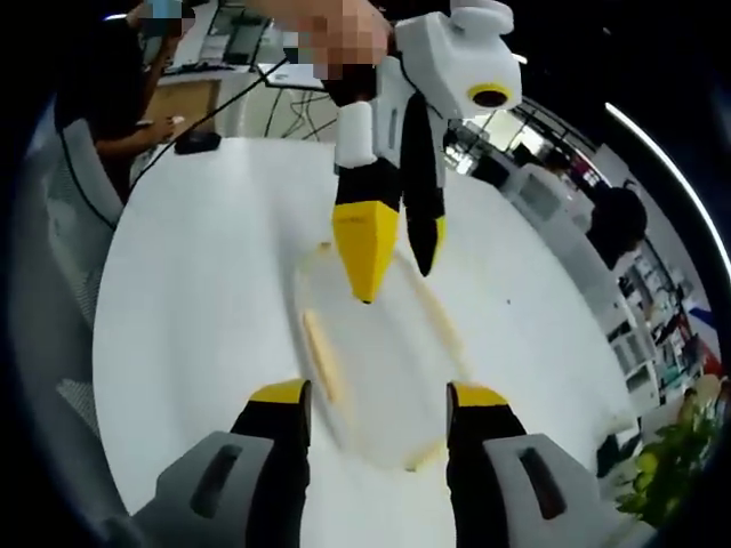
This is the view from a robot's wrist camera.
* **pixel (254, 216) vs the yellow latch seen at (322, 356) closest:** the yellow latch seen at (322, 356)
* **pixel (475, 285) behind pixel (218, 408) (depth):** 0.233 meters
* **real distance pixel (359, 285) to the yellow latch seen at (322, 356):** 0.063 meters
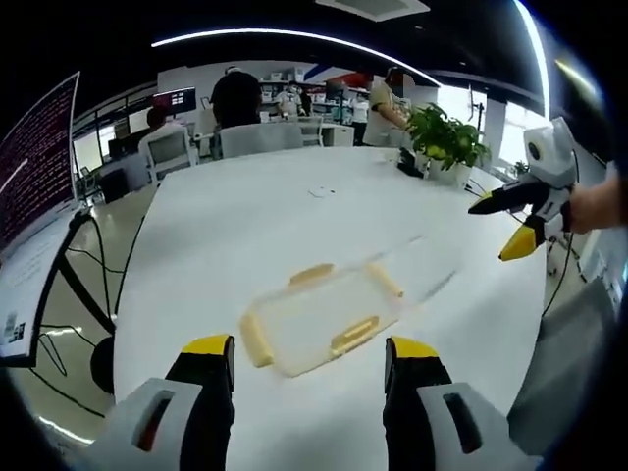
* **the white bench seen at (246, 235) vs pixel (259, 74) closest:** the white bench seen at (246, 235)
* **pixel (321, 90) behind pixel (377, 90) (depth):** 2.794 meters
* **real distance the white bench seen at (246, 235) to pixel (471, 142):** 0.845 meters
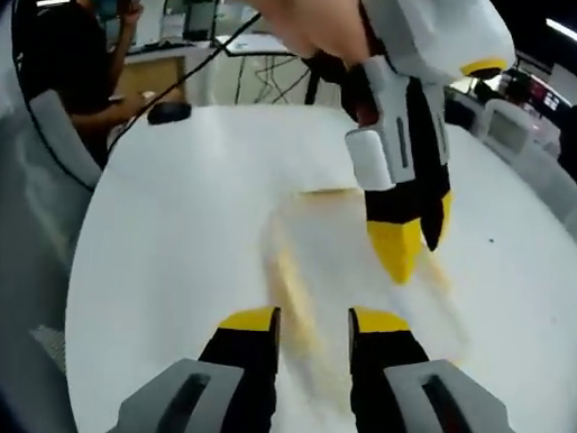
* **the black mouse seen at (170, 110) vs the yellow latch strip seen at (287, 296) closest:** the yellow latch strip
* **pixel (468, 99) behind pixel (350, 172) (depth):** 2.726 meters
* **real distance the black mouse seen at (170, 110) to the container seen at (329, 257):** 0.421 meters
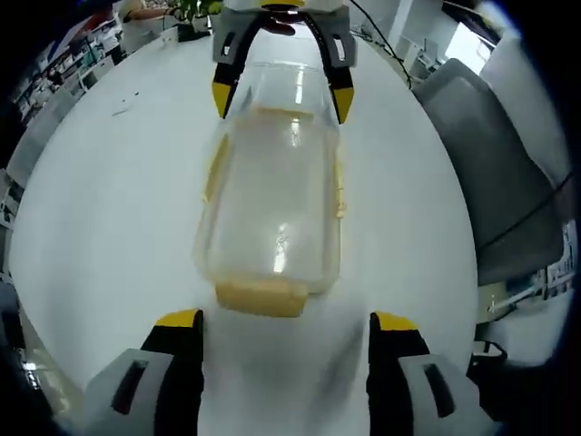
* **pixel (378, 242) vs pixel (410, 131) closest:** pixel (378, 242)
* **pixel (267, 96) behind pixel (139, 148) (depth):** 0.041 meters
* **real distance pixel (155, 277) to pixel (267, 96):** 0.248 meters
